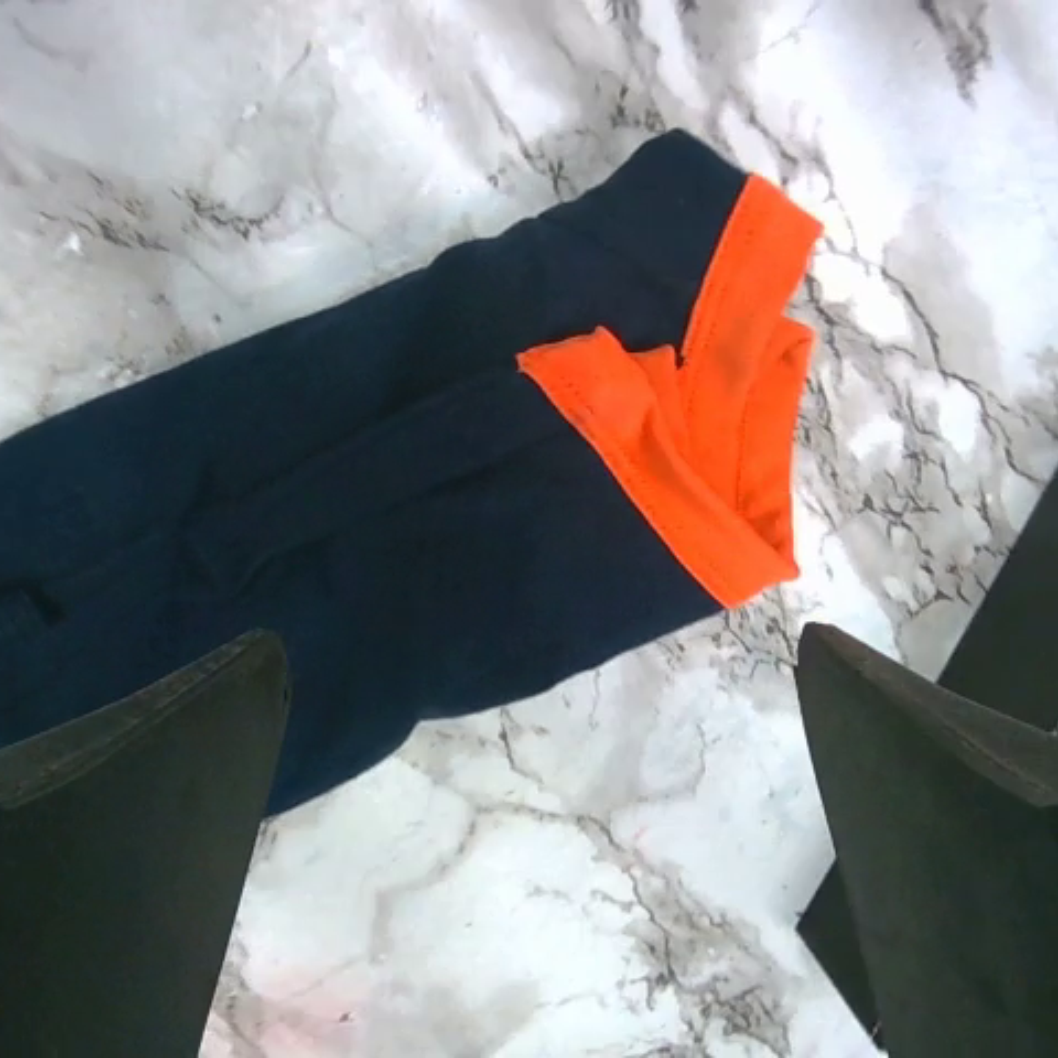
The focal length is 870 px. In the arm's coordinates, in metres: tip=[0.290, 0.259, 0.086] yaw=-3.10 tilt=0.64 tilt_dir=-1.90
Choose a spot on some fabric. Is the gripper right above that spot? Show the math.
Fabric: pixel (472, 479)
Going straight down, the gripper lands at: (482, 550)
Offset right in the picture ≈ -0.002 m
Offset up in the picture ≈ 0.018 m
Picture right, in the arm's axes = (cos(yaw), sin(yaw)) = (cos(-3.10), sin(-3.10)) = (-0.999, -0.042)
Picture up, in the arm's axes = (-sin(yaw), cos(yaw)) = (0.042, -0.999)
Move = offset right × picture right + offset up × picture up = -0.002 × (-0.999, -0.042) + 0.018 × (0.042, -0.999) = (0.003, -0.018) m
New position = tip + move = (0.290, 0.259) + (0.003, -0.018) = (0.293, 0.241) m
Length of the move = √(0.003² + (-0.018)²) = 0.018 m
Lined up (within 0.02 m)? 0.018 < 0.02, so yes
